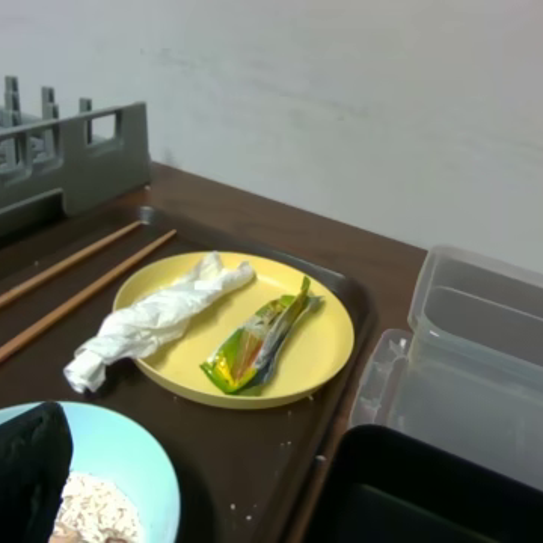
Is the light blue bowl at (119, 454) within 9.2 centimeters of the gripper fingertips along a straight line?
No.
is the light blue bowl at (119, 454) left or right of the plate at (317, 347) in this picture?
Left.
Quick one: is the plate at (317, 347) closer to the lens than the light blue bowl at (119, 454), or farther?
Farther.
If the plate at (317, 347) were slid to the light blue bowl at (119, 454), which way would it move in the image, down or up?
Down.
